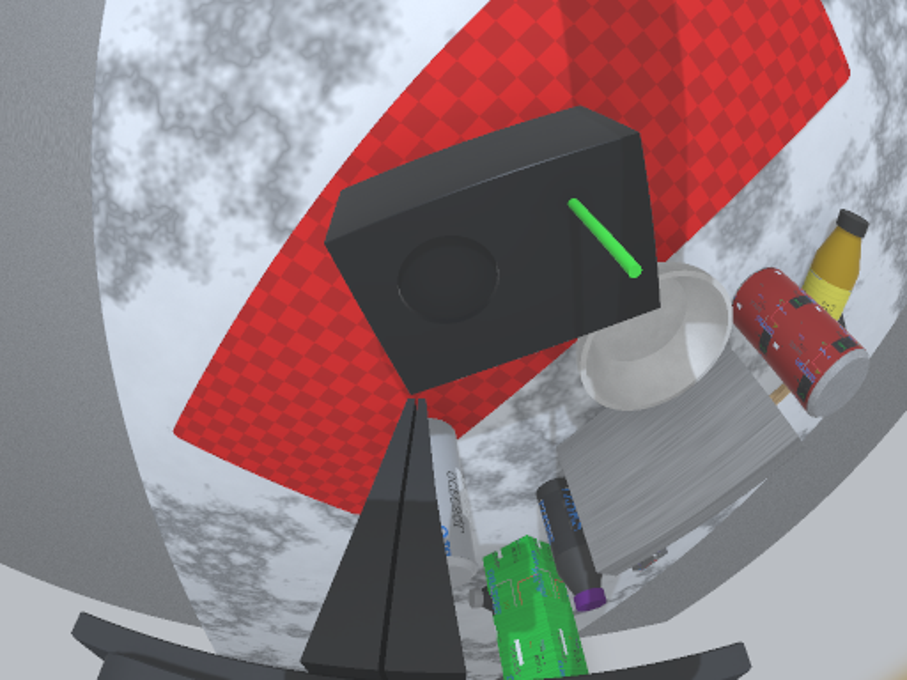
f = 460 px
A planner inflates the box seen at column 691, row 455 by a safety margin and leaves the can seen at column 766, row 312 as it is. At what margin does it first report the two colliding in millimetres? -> 17 mm
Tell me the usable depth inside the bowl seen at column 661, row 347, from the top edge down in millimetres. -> 34 mm
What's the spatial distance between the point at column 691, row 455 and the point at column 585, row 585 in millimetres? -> 163 mm
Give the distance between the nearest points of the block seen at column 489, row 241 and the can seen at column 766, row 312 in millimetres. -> 136 mm
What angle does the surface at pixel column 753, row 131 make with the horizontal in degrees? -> 0 degrees
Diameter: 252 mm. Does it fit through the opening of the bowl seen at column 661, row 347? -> no
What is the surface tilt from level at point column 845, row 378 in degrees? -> 1 degree
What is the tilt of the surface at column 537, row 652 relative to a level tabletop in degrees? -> 90 degrees
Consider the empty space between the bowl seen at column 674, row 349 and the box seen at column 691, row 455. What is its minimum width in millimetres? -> 5 mm
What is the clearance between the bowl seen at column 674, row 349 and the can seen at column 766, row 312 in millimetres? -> 32 mm
